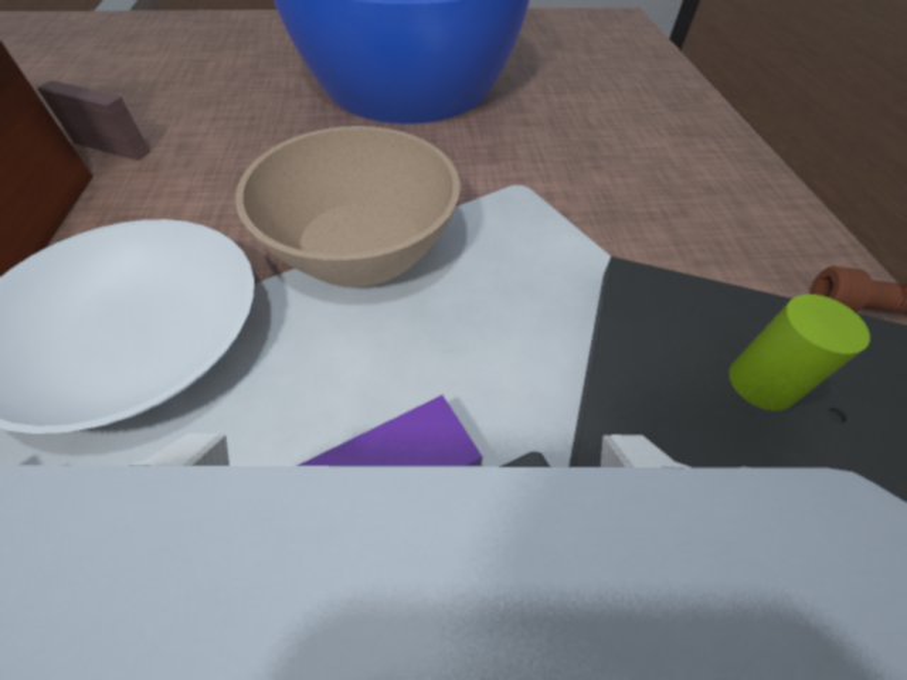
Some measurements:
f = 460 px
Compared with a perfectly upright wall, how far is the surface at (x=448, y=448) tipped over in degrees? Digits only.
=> 90
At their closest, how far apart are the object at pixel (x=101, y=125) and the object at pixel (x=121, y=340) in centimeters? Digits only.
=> 11
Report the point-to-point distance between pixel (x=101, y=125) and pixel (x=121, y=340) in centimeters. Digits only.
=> 18
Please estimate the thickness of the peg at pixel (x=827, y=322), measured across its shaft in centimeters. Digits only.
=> 3
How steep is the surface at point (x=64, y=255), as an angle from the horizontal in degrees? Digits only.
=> 55
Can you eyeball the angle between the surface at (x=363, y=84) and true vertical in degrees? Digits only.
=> 21
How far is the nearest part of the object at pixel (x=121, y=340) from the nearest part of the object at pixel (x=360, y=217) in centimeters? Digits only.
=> 1
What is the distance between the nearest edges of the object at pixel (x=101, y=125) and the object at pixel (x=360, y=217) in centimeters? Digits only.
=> 12
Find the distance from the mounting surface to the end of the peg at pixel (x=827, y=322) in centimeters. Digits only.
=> 4
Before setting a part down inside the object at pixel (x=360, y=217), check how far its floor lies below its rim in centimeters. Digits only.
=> 4
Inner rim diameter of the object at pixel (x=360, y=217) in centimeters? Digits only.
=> 11
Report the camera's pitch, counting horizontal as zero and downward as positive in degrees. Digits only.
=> 53
